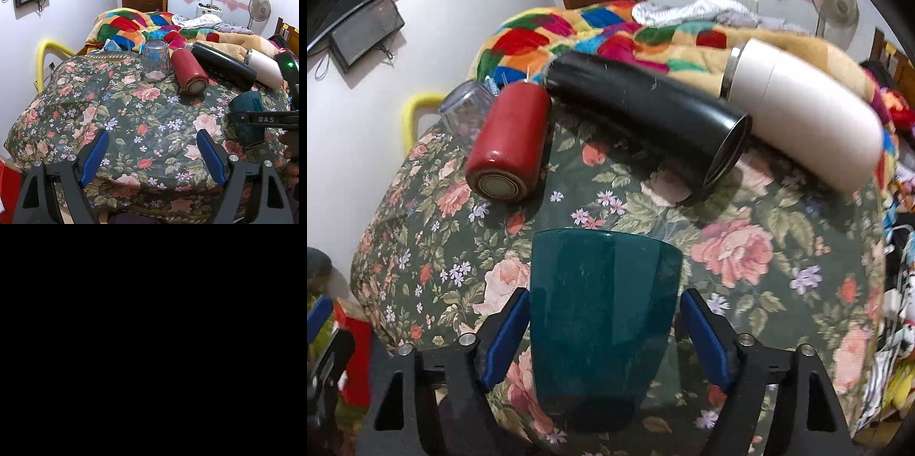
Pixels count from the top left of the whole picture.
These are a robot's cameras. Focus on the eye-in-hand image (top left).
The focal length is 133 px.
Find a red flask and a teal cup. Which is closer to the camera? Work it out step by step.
Red flask: at (188, 70), depth: about 25.2 cm
Teal cup: at (247, 108), depth: about 18.0 cm
Compare the depths: 18.0 < 25.2
Closer to the camera: teal cup
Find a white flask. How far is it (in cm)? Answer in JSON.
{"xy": [264, 69], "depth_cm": 26.3}
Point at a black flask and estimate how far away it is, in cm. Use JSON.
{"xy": [223, 63], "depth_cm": 28.2}
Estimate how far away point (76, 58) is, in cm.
57.3
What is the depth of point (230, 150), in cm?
18.9
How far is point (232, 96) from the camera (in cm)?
27.4
